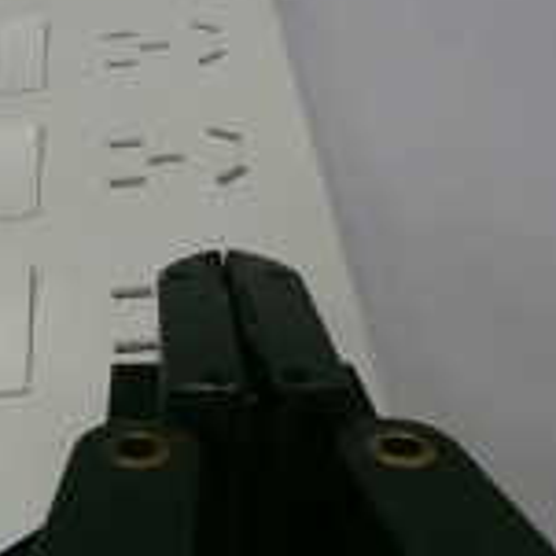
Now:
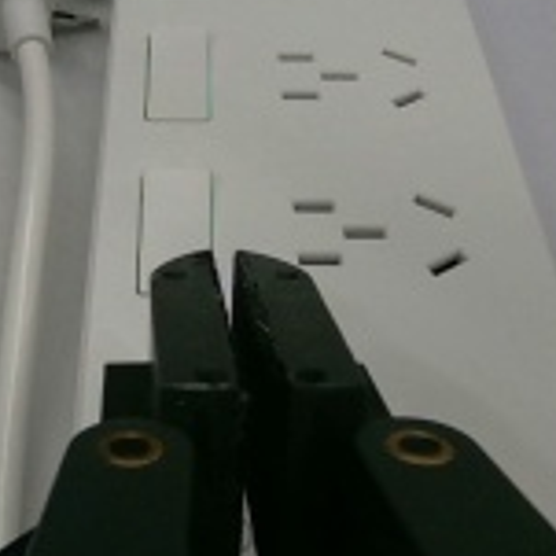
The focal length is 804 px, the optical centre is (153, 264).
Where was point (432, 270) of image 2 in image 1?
hidden
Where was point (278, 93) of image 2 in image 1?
[105, 182]
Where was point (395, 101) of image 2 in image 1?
[218, 178]
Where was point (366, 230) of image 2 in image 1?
hidden
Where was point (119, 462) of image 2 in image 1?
on the gripper
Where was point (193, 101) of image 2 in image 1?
[22, 197]
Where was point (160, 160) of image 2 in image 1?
out of view
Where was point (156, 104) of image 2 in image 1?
out of view
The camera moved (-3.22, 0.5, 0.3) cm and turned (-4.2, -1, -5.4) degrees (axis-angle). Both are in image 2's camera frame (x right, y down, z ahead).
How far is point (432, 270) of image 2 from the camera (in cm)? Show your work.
In image 1: hidden, so can't triangulate
Depth ~ 14.4 cm
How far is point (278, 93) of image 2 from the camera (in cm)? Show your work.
In image 1: (105, 182)
Lens distortion: small
Without the rotation = (105, 182) rotated by (4.2, 1, 5.4) degrees = (129, 119)
Shift in x = 129 - 278 = -149 px
Pixels from centre = 129 - 153 = -24 px
Depth = (focal length * move right - pixels from centre * move ahead) / shift = (804 * (-3.22) - (-24) * 0.3) / (-149) = (-2588.88 - (-7.2)) / (-149) = -2581.68 / (-149) = 17.3 cm
